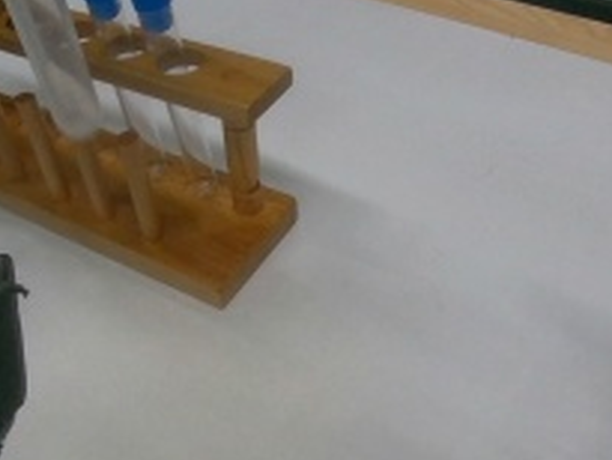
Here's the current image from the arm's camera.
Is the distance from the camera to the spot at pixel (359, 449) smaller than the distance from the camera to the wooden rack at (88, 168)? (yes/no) Yes
